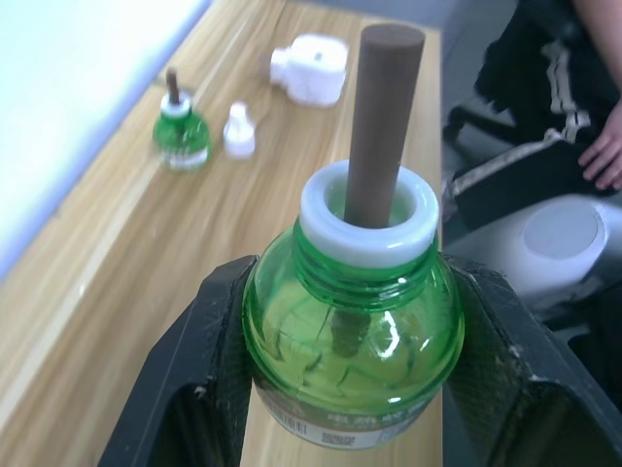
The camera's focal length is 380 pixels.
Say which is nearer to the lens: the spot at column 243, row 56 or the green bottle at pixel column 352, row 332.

green bottle at pixel column 352, row 332

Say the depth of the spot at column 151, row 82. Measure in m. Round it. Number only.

0.40

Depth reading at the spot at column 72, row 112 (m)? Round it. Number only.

0.29

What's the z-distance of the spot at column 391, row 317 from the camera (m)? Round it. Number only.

0.07

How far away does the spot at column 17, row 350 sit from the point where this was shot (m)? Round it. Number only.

0.22

